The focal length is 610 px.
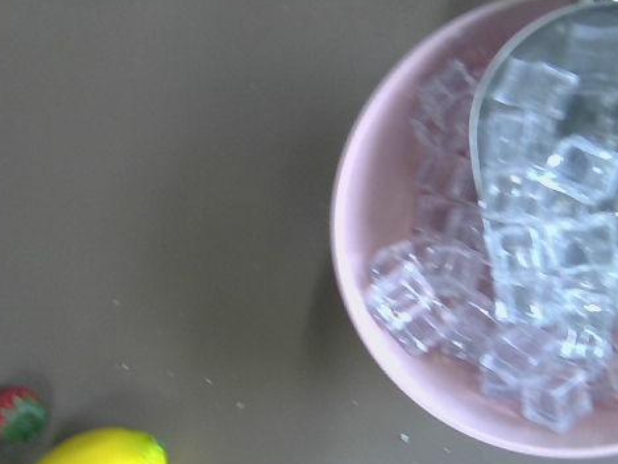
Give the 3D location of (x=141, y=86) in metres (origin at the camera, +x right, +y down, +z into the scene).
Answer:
(-0.101, -0.088, 0.376)

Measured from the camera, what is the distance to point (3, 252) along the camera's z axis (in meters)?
0.379

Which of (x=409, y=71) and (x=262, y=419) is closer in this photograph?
(x=409, y=71)

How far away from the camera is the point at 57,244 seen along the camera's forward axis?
1.233 feet

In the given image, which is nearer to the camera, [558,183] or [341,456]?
[558,183]

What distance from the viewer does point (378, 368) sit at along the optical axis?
0.353m

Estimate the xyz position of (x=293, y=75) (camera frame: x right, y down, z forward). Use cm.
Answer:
(-0.9, -9.3, 36.8)

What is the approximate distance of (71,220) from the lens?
37.6 centimetres

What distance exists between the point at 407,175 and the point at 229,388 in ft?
0.532

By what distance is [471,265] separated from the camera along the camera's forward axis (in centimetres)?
29.7

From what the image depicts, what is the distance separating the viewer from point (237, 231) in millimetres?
366

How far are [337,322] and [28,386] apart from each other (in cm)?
19.3

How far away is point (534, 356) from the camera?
26.8 centimetres

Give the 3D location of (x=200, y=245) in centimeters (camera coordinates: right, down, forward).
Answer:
(-6.5, 0.8, 36.8)

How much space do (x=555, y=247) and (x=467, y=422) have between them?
85mm

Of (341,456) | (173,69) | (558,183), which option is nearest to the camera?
(558,183)

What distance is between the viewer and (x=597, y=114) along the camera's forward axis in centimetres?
26.5

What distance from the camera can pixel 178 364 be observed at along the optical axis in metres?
0.365

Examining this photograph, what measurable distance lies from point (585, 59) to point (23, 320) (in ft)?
1.116

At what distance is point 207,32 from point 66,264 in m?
0.164

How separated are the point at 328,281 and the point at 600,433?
0.537ft

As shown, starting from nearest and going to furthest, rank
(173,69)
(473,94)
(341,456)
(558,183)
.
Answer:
(558,183) → (473,94) → (341,456) → (173,69)

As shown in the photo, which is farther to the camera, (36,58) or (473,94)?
(36,58)
